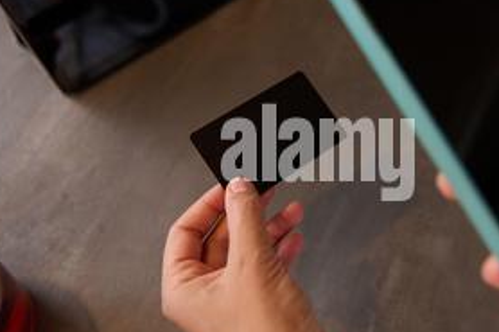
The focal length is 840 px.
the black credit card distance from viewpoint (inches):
18
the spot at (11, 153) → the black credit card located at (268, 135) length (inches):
6
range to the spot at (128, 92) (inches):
21
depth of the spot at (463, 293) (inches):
19
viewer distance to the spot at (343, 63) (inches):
21
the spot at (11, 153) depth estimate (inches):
20
